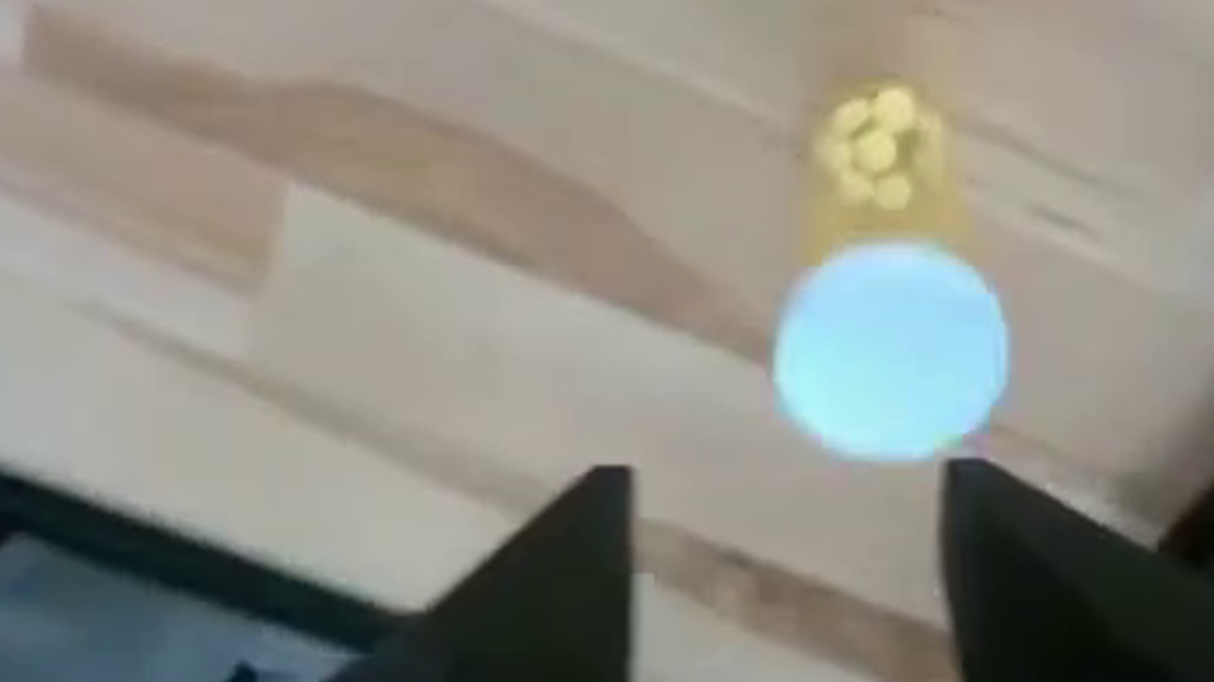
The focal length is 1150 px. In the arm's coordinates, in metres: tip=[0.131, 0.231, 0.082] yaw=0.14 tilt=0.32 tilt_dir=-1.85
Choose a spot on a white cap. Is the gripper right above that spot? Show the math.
White cap: at (893, 320)
Going straight down, the gripper lands at: (832, 317)
Offset right in the picture ≈ 0.007 m
Offset up in the picture ≈ 0.000 m
Picture right, in the arm's axes = (cos(yaw), sin(yaw)) = (cos(0.14), sin(0.14)) = (0.990, 0.140)
Picture up, in the arm's axes = (-sin(yaw), cos(yaw)) = (-0.140, 0.990)
Move = offset right × picture right + offset up × picture up = 0.007 × (0.990, 0.140) + 0.000 × (-0.140, 0.990) = (0.007, 0.001) m
New position = tip + move = (0.131, 0.231) + (0.007, 0.001) = (0.138, 0.232) m
Distance to move = √(0.007² + 0.001²) = 0.007 m
Lined up (within 0.02 m)? 0.007 < 0.02, so yes
